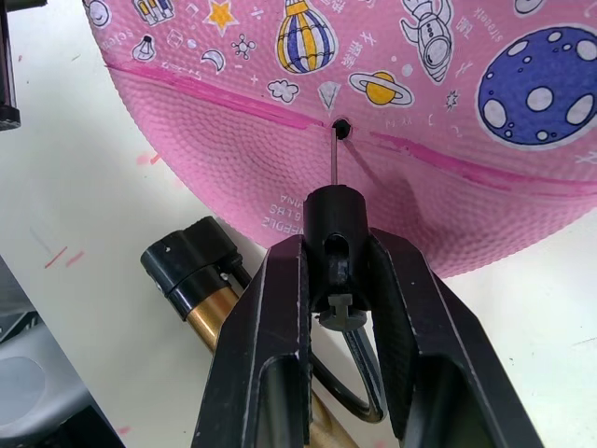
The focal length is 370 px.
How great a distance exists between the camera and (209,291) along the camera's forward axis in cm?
20.1

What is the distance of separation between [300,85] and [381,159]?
0.040 m

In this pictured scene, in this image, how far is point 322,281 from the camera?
8.8 cm

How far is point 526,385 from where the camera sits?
0.177 meters

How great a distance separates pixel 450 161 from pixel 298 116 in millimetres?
56

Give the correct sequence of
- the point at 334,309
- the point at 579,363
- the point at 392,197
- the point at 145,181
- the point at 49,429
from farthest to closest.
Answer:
the point at 49,429, the point at 145,181, the point at 579,363, the point at 392,197, the point at 334,309

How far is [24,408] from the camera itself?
12.97 inches

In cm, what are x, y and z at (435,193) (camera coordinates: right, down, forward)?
(3.9, -0.8, 10.4)

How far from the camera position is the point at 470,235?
0.096 m

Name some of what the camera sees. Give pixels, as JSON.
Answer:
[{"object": "needle", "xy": [335, 157]}]

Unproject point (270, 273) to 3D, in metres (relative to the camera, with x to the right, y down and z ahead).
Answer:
(-0.006, 0.011, 0.076)

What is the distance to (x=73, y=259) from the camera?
243mm

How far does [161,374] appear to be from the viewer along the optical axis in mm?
225

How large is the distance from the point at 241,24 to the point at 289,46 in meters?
0.019

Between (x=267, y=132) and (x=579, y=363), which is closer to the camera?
(x=267, y=132)

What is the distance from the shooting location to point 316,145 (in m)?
0.130

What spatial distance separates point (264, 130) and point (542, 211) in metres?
0.089

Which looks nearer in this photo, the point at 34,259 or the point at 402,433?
the point at 402,433
